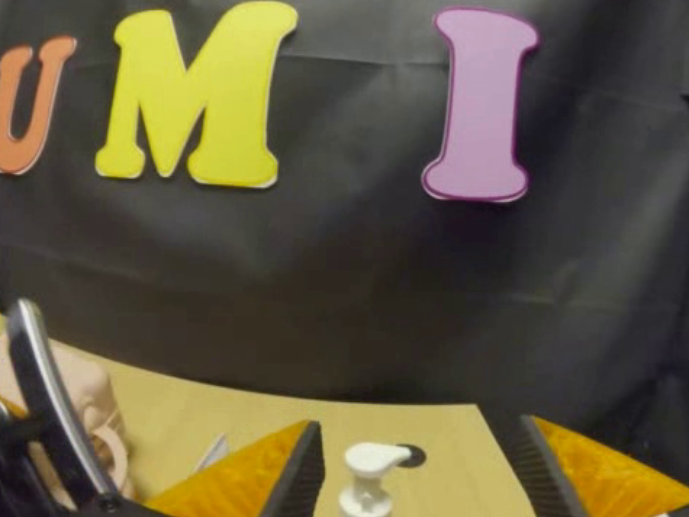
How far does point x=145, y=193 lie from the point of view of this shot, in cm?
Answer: 67.0 centimeters
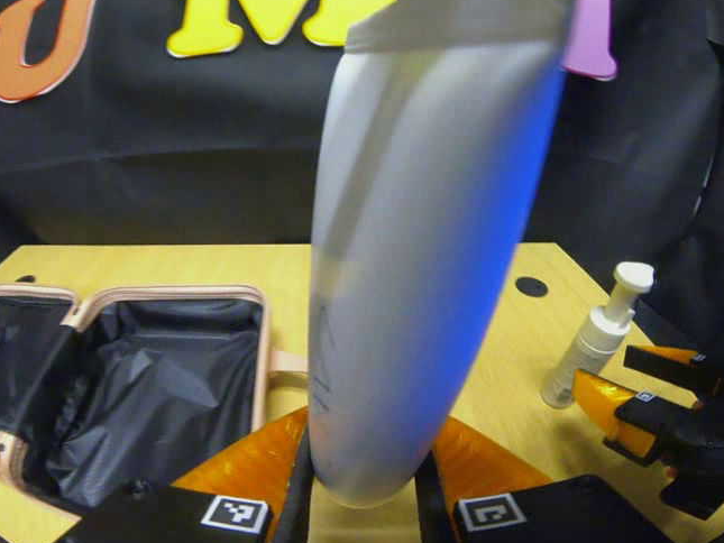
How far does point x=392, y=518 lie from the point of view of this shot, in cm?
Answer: 21.2 centimeters
